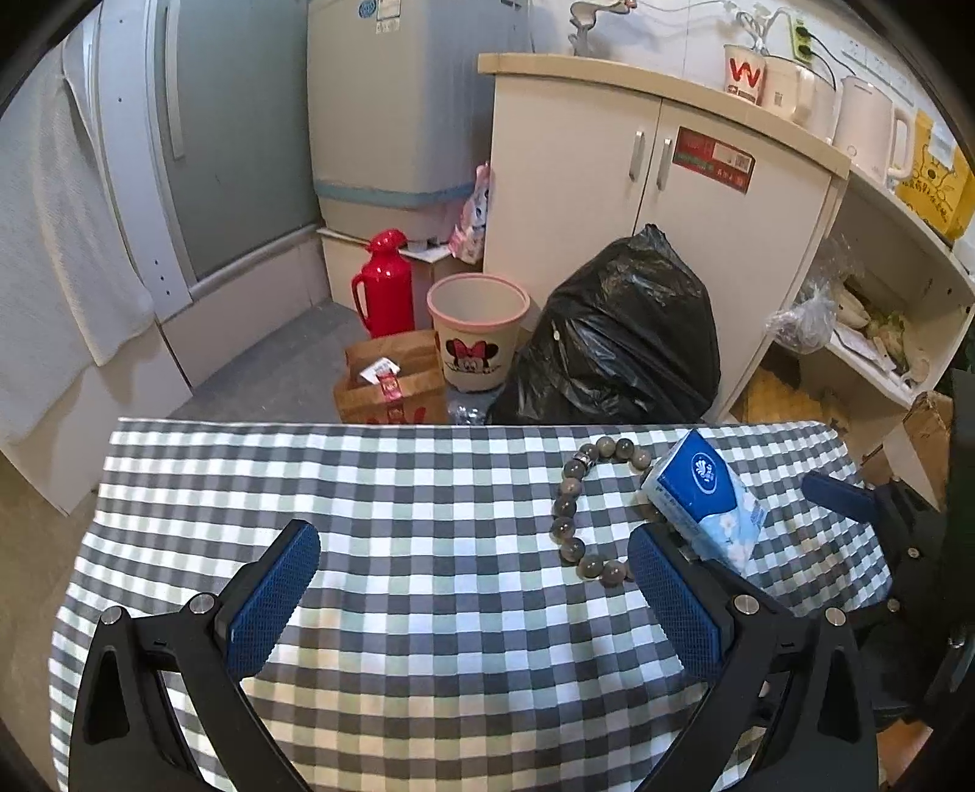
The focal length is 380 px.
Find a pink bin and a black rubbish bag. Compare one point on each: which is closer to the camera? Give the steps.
Pink bin: at (477, 329), depth ≈ 77.5 cm
Black rubbish bag: at (622, 342), depth ≈ 62.8 cm
Depths: 62.8 < 77.5
Closer to the camera: black rubbish bag
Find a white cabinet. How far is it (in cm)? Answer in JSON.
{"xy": [659, 201], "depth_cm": 55.4}
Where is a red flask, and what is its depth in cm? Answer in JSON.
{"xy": [384, 293], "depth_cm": 81.4}
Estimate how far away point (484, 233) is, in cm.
83.4
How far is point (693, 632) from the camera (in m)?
0.07
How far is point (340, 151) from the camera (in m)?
0.76
